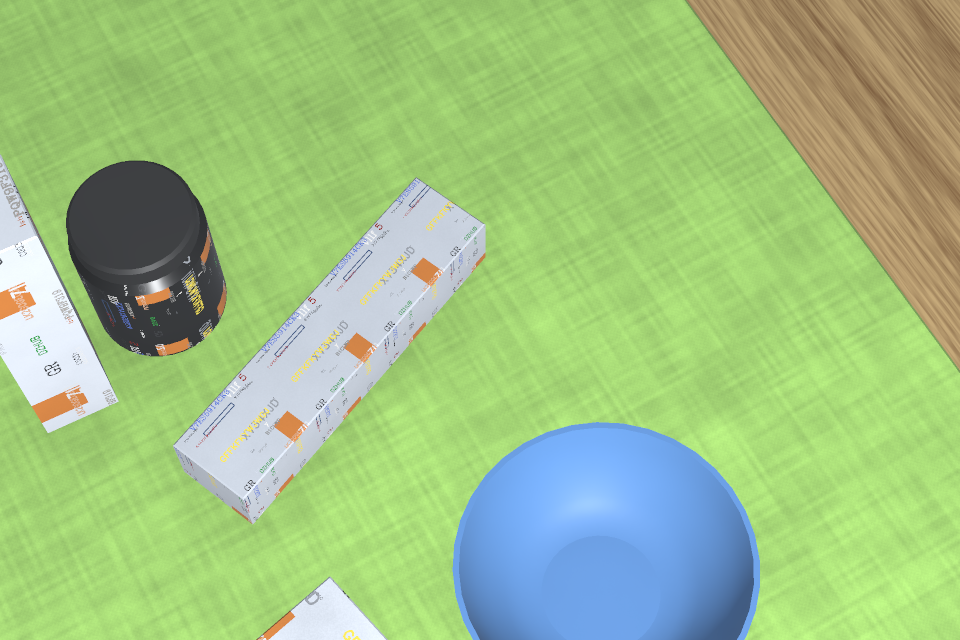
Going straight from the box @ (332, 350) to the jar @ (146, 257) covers 10.9 centimetres.
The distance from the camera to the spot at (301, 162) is 101.9 centimetres.
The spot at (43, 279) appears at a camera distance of 81.7 centimetres.
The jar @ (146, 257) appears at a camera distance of 88.1 centimetres.
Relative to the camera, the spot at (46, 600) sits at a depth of 91.1 centimetres.
